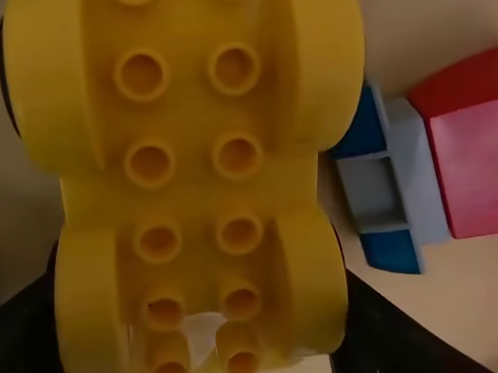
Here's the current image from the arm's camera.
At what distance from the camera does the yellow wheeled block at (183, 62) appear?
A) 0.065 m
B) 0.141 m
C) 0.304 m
A)

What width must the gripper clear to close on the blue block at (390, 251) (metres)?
0.012 m.

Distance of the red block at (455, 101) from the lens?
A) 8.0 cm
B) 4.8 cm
A)

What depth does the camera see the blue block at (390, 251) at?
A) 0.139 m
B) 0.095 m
B)

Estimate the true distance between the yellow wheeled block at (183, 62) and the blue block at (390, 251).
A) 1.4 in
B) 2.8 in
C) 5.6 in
B)

